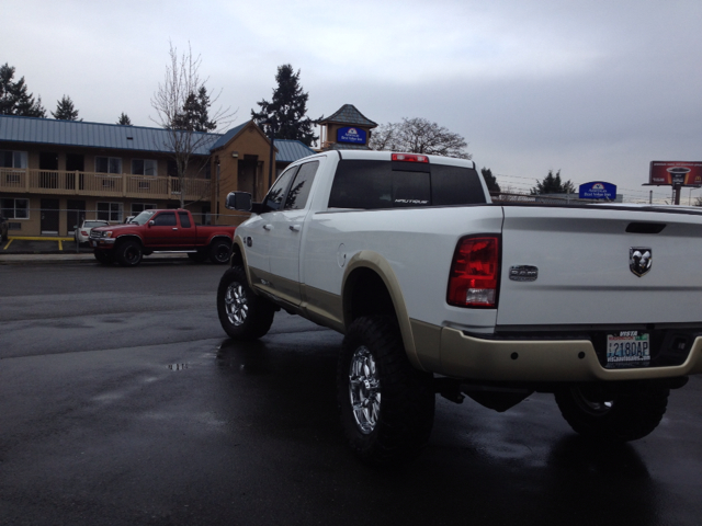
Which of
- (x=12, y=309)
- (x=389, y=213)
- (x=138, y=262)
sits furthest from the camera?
(x=138, y=262)

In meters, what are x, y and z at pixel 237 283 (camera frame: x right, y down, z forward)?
(-1.37, 0.24, 7.71)

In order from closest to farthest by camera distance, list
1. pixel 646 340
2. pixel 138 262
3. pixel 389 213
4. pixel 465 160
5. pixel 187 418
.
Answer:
pixel 646 340 → pixel 389 213 → pixel 187 418 → pixel 465 160 → pixel 138 262

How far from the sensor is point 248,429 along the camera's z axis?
15.3 feet

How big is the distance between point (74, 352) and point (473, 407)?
14.7ft

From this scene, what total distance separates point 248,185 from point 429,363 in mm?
39017

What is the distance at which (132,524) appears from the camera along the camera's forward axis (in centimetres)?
318

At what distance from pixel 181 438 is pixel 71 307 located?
7145mm

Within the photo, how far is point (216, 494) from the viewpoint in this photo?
354 cm

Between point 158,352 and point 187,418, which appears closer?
point 187,418

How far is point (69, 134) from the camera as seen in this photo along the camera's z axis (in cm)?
3788

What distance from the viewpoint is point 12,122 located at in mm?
37406

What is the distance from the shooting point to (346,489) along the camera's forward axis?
144 inches

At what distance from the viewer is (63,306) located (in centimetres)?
1073

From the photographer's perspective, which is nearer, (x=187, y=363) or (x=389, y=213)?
(x=389, y=213)

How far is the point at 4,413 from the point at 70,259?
19.1 m

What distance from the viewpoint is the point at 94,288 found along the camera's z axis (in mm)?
13492

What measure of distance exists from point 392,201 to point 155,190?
35.0 m

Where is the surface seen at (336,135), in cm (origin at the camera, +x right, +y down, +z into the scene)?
(-85, -738, 3694)

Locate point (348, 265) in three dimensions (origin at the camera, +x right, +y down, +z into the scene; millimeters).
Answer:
(-19, 19, 4395)

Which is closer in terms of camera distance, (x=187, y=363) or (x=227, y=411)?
(x=227, y=411)

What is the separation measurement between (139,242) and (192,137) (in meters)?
19.9

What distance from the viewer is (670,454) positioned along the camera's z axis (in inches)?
175
